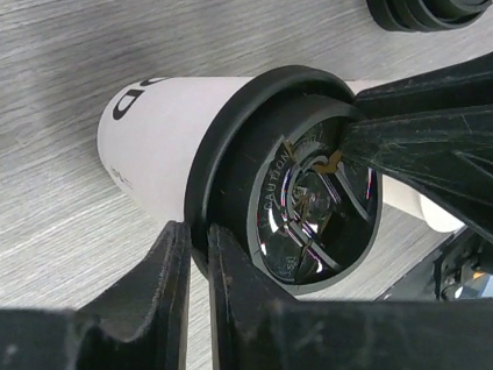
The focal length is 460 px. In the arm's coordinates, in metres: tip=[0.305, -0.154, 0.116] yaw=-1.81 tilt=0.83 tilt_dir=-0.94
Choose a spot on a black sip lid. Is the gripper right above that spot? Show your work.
Black sip lid: pixel (299, 198)
Where the gripper would land: (149, 203)
Offset right in the picture ≈ 0.033 m
Offset up in the picture ≈ 0.007 m
Picture right, in the arm's axes = (cos(yaw), sin(yaw)) = (cos(-1.81), sin(-1.81)) = (-0.237, -0.972)
Picture up, in the arm's axes = (-sin(yaw), cos(yaw)) = (0.972, -0.237)
Move = offset right * picture right + offset up * picture up = 0.033 * (-0.237, -0.972) + 0.007 * (0.972, -0.237) = (-0.001, -0.034) m
New position = tip + move = (0.305, -0.154) + (-0.001, -0.034) = (0.304, -0.188) m
Length of the move = sqrt((-0.001)^2 + (-0.034)^2) = 0.034 m
Lined up (within 0.02 m)? 0.034 >= 0.02, so no
